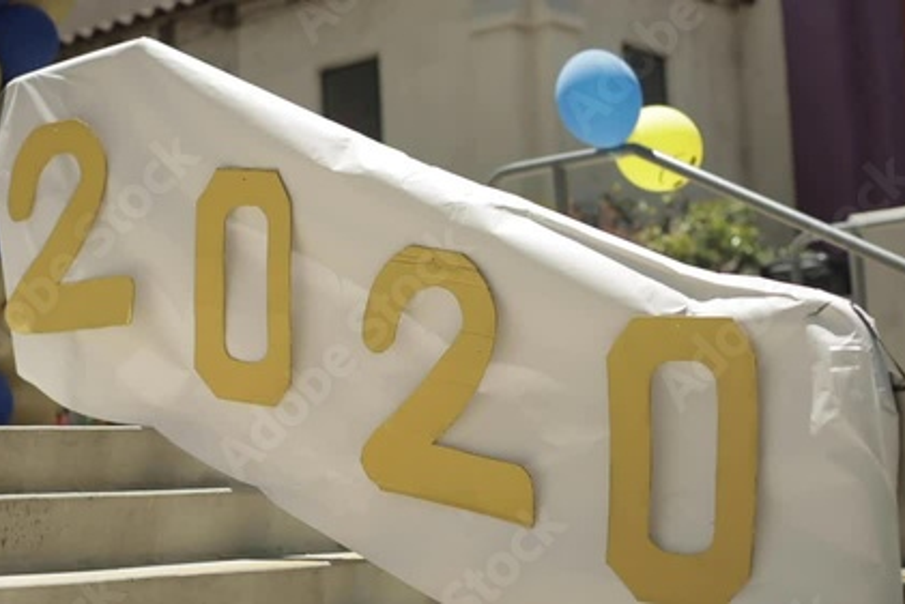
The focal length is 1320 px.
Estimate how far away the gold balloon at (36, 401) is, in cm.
524.6
